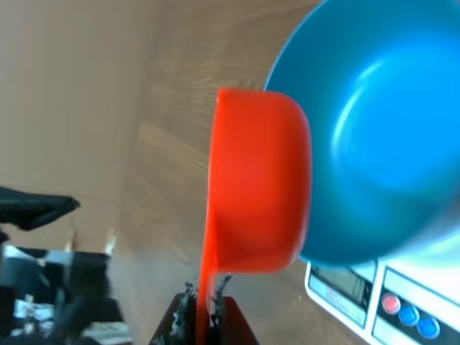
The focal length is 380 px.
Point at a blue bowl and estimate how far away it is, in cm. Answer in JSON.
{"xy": [380, 70], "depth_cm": 27.0}
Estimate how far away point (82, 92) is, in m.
0.901
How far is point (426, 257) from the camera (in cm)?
24.3
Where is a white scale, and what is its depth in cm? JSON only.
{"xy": [425, 302], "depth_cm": 24.2}
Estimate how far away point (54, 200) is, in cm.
29.6
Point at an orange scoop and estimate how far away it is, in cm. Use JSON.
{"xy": [260, 148], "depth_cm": 9.2}
